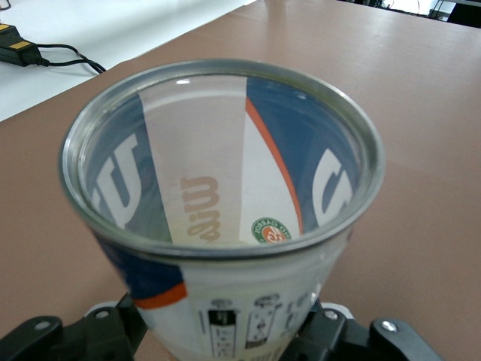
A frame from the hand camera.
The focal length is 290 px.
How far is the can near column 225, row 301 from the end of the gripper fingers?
9.0 centimeters
